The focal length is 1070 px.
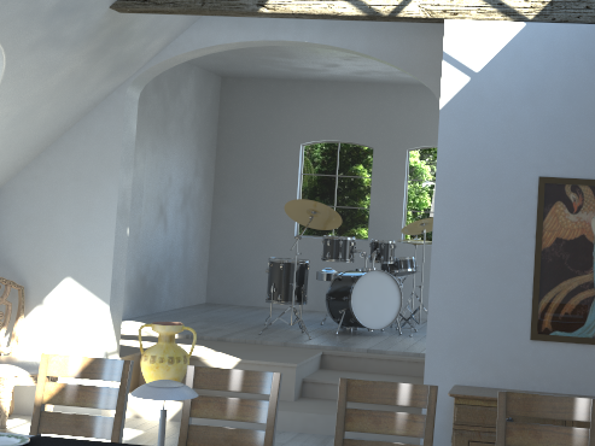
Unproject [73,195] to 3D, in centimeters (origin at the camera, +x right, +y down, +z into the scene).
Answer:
(-180, -23, 896)

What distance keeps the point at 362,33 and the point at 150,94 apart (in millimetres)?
4144

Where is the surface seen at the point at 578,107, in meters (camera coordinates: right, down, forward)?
(1.80, -0.74, 6.69)

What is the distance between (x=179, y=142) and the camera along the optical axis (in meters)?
12.8

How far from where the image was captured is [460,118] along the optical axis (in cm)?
689

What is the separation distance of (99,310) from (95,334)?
0.64ft

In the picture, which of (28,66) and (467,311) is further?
(28,66)

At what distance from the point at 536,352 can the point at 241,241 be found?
7601mm

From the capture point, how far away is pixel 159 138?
1226 cm

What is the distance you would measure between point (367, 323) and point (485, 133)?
4.65 m

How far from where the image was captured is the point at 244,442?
203 inches

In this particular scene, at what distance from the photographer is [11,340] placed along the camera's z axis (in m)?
8.91

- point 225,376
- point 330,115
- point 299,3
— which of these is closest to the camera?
point 225,376

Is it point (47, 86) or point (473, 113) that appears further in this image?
point (47, 86)

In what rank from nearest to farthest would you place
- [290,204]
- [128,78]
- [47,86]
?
[47,86] → [128,78] → [290,204]

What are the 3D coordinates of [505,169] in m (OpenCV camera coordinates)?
(1.34, -0.34, 6.81)

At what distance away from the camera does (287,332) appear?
11241 millimetres

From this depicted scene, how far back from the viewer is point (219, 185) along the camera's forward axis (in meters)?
14.1

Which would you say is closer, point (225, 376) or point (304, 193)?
point (225, 376)

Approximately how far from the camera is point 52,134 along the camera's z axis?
29.0ft

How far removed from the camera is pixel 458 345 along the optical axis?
6.89 metres

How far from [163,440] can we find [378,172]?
31.5 ft

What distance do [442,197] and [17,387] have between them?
4.12 metres
